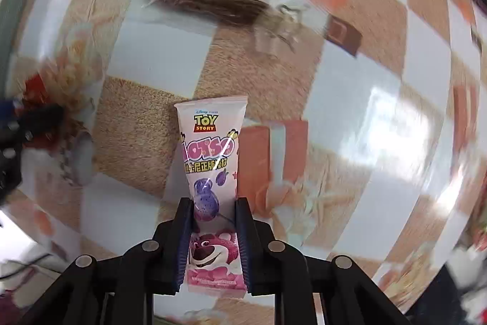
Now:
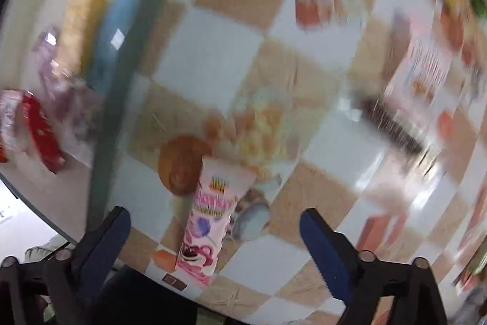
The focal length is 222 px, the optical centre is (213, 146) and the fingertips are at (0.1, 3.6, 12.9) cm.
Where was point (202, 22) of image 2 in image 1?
[43, 0]
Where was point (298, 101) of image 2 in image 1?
[97, 23]
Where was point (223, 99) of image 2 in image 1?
[50, 48]
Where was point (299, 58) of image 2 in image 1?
out of view
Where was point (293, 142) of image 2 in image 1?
[97, 61]
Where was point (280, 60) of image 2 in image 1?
out of view
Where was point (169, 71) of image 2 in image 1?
[25, 44]
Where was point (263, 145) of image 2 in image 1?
[75, 74]
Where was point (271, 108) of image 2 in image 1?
[77, 39]
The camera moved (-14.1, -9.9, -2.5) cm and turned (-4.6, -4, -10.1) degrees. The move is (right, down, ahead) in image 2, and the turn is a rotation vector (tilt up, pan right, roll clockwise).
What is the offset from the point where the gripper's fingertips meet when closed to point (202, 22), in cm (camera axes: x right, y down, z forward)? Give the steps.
In image 1: (43, 0)
Lens distortion: too large to triangulate
Depth ≈ 17.7 cm
Right of the camera ≈ -1.0 cm
Down from the camera ≈ -11.2 cm
From the fingertips = (right, down, depth) - fingertips = (-1.0, -11.2, 17.7) - (0.1, 3.6, 12.9) = (-1.1, -14.8, 4.8) cm
Would the fingertips close on that exact spot? no
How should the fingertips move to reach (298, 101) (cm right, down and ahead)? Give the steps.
In image 1: (97, 23)
Lens distortion: too large to triangulate
Depth ≈ 17.3 cm
Right of the camera ≈ 7.1 cm
Down from the camera ≈ -3.8 cm
From the fingertips = (right, down, depth) - fingertips = (7.1, -3.8, 17.3) - (0.1, 3.6, 12.9) = (7.0, -7.4, 4.4) cm
Would the fingertips close on that exact spot? no
